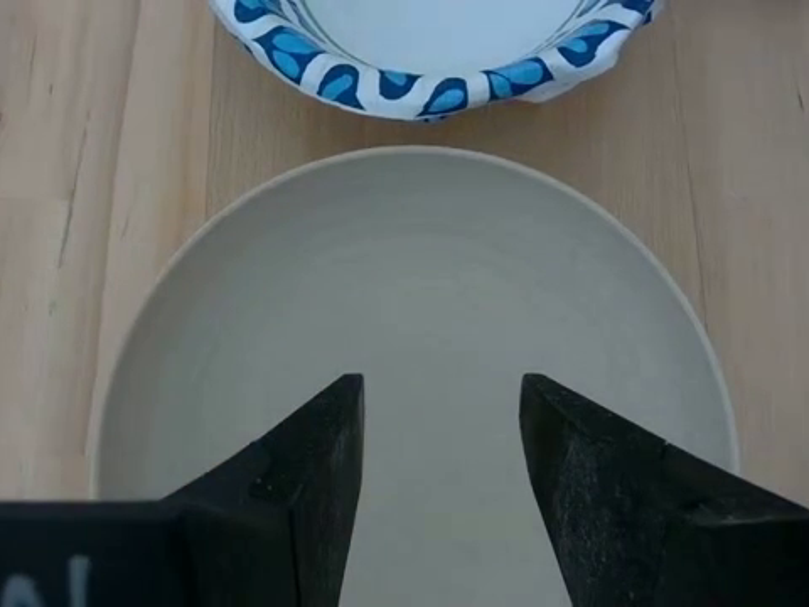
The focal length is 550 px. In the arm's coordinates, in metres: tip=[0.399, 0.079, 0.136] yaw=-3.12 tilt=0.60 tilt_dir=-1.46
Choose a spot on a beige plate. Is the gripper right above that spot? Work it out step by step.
Beige plate: at (415, 268)
Going straight down, the gripper lands at: (446, 424)
Error right in the picture ≈ -0.011 m
Error up in the picture ≈ 0.060 m
Picture right, in the arm's axes = (cos(yaw), sin(yaw)) = (cos(-3.12), sin(-3.12)) = (-1.000, -0.022)
Picture up, in the arm's axes = (-sin(yaw), cos(yaw)) = (0.022, -1.000)
Move = error right * picture right + error up * picture up = -0.011 * (-1.000, -0.022) + 0.060 * (0.022, -1.000) = (0.012, -0.060) m
Target = tip + move = (0.399, 0.079) + (0.012, -0.060) = (0.411, 0.019) m
Distance to move = sqrt(0.012^2 + (-0.060)^2) = 0.061 m
Lined up (within 0.02 m)? 0.061 >= 0.02, so no
